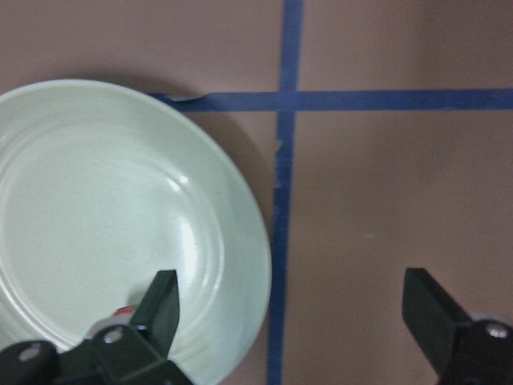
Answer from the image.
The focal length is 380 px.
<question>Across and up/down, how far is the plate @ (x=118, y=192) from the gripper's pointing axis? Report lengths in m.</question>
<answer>It's 0.095 m to the left and 0.026 m up.</answer>
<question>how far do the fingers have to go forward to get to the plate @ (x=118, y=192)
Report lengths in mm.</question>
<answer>Approximately 58 mm.</answer>
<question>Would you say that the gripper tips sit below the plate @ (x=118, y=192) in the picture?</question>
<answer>Yes.</answer>
